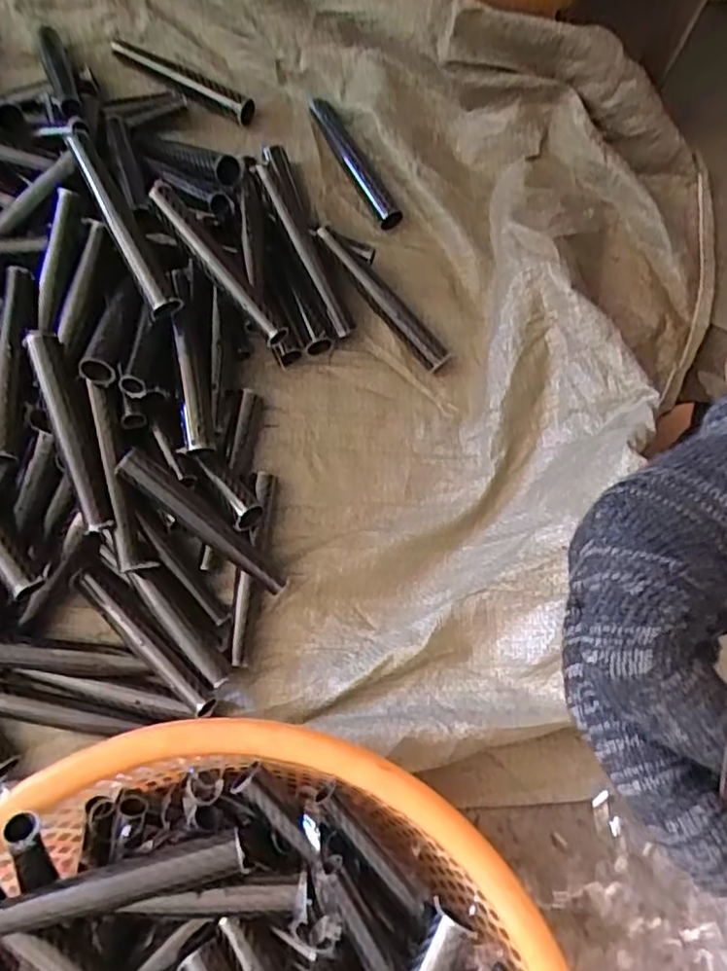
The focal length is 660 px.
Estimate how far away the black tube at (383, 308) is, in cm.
55.5
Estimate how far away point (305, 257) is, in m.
0.539
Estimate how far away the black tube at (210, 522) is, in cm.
48.5
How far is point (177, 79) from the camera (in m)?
0.605
